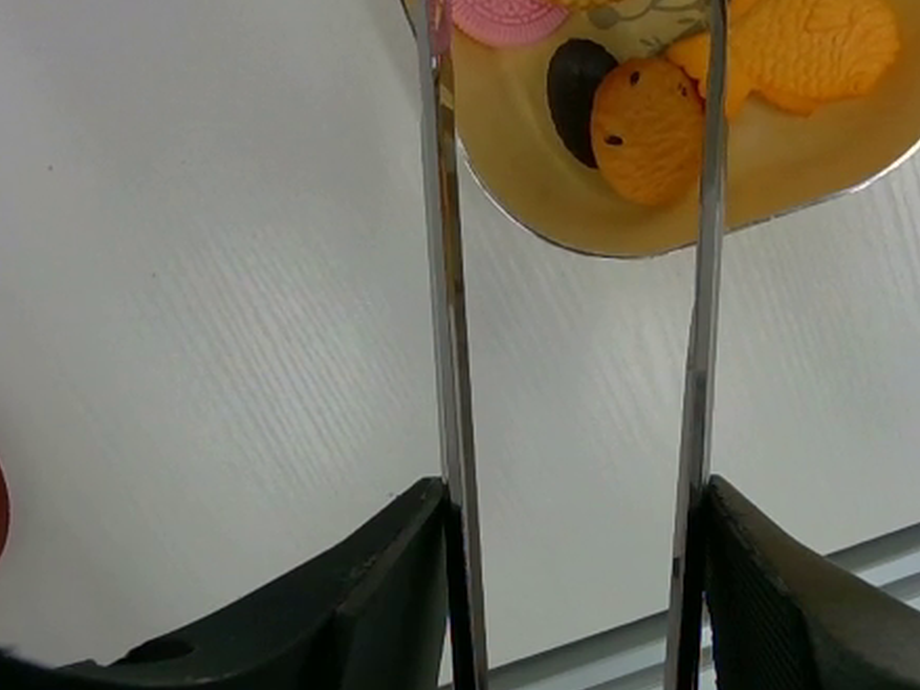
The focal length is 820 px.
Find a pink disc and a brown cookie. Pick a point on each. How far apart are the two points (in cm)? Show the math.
Pink disc: at (497, 7), depth ≈ 22.5 cm
Brown cookie: at (646, 105), depth ≈ 22.8 cm
Gap in the image plane ≈ 4.9 cm
Depth gap = 22.8 − 22.5 = 0.3 cm
Total distance = √(gap in the image plane² + depth gap²) = √(4.9² + 0.3²) = 4.9 cm
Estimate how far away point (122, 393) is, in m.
0.290
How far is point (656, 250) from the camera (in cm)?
23.3
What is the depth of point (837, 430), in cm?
28.6
